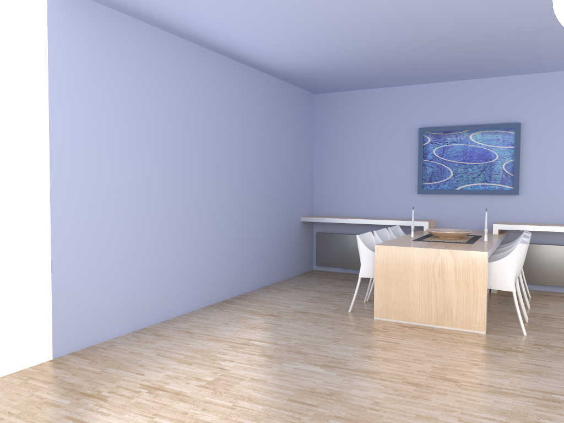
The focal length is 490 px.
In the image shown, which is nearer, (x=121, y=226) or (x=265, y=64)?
(x=121, y=226)

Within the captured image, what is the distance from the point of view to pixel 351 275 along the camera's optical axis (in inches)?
279

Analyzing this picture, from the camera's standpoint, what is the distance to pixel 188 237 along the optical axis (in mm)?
4877

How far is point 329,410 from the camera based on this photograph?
2.76m

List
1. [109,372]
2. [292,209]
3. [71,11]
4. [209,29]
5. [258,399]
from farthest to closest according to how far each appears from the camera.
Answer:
[292,209], [209,29], [71,11], [109,372], [258,399]

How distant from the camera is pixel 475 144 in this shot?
250 inches

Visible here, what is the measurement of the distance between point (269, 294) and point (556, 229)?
11.1 feet

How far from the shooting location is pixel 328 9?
12.9 ft

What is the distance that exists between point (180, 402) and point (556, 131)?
17.9 feet

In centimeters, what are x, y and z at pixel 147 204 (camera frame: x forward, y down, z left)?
(437, -6, 120)

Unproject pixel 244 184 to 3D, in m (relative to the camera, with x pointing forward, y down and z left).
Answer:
(5.77, -0.32, 0.45)

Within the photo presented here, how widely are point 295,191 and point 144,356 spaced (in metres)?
3.79

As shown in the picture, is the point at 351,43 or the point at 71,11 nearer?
the point at 71,11

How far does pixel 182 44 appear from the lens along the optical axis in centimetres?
473

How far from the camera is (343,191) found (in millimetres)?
7295

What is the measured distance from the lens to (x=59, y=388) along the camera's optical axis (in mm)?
3047

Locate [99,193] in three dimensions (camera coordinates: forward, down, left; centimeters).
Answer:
(389, -14, 145)

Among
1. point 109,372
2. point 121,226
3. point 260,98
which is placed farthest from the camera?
point 260,98

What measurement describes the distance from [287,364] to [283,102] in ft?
13.2

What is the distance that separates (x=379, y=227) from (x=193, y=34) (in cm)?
382

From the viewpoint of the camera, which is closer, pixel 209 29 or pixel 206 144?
pixel 209 29

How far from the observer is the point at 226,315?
4800 mm

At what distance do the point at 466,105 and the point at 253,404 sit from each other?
16.8 ft
